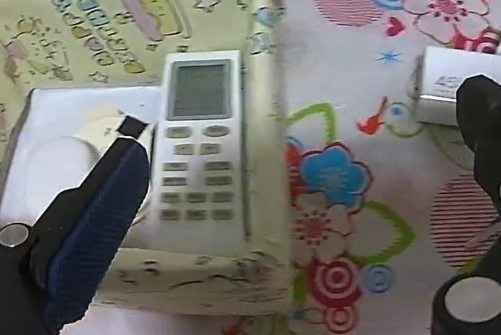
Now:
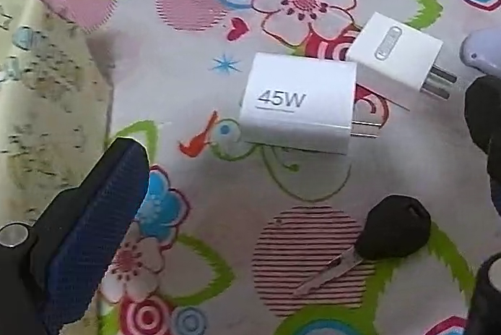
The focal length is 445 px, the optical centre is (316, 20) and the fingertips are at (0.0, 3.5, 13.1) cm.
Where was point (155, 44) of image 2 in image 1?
[320, 36]
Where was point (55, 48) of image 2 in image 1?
[277, 30]
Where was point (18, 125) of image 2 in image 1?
[275, 93]
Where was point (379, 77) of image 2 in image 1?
out of view
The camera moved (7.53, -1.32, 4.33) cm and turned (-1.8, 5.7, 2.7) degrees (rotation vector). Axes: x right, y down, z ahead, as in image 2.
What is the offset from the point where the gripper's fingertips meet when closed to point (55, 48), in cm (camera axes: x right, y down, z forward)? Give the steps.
In image 1: (277, 30)
Lens distortion: too large to triangulate
Depth ~ 17.6 cm
Right of the camera ~ -11.7 cm
Down from the camera ~ 1.3 cm
From the fingertips = (right, down, depth) - fingertips = (-11.7, 1.3, 17.6) - (0.0, 3.5, 13.1) = (-11.7, -2.2, 4.5) cm
Is that point where the fingertips would close? no
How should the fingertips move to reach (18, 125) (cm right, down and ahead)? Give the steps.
In image 1: (275, 93)
Lens distortion: too large to triangulate
Depth ~ 13.2 cm
Right of the camera ~ -10.8 cm
Down from the camera ~ 3.8 cm
From the fingertips = (right, down, depth) - fingertips = (-10.8, 3.8, 13.2) - (0.0, 3.5, 13.1) = (-10.8, 0.3, 0.1) cm
Is that point where the fingertips would close? no
